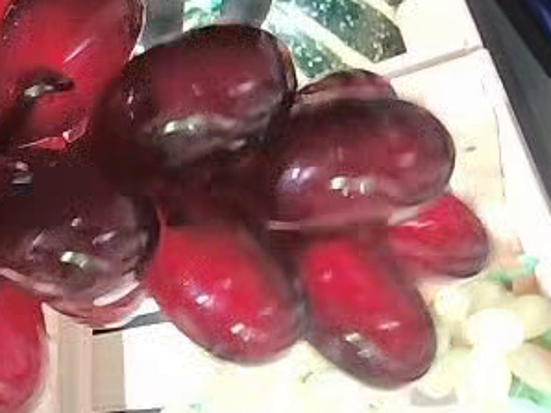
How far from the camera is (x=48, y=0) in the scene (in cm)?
9.4

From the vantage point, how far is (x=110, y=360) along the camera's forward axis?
48.4 centimetres

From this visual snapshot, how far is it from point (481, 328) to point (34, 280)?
0.296 m

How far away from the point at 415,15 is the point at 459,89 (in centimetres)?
4.7

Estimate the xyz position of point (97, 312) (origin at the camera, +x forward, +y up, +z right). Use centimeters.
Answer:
(9.6, -1.8, -3.0)

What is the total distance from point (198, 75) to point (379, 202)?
3.4cm

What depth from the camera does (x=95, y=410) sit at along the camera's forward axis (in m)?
0.472

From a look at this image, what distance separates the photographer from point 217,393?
1.467ft

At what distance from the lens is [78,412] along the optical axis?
45.5 centimetres

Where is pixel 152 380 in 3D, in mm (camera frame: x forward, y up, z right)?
(469, -140, -98)

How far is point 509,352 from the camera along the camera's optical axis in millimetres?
338

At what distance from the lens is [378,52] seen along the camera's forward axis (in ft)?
1.224

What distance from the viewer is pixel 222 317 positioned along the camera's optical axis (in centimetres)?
9.6

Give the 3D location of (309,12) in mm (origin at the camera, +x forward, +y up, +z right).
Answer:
(379, 119, 19)

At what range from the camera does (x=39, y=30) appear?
9.3cm

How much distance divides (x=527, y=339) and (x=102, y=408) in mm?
309
